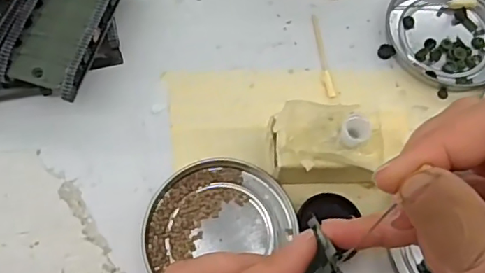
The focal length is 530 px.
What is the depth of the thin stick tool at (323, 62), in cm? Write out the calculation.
Edge pixels: (311, 15), (332, 98)
True size across the line of sight: about 5.3 cm
Size in pixels = sqrt((332 - 311)^2 + (98 - 15)^2) = 86 px
Distance = focal length * true size / size in pixels = 530 * 5.3 / 86 = 32.7 cm
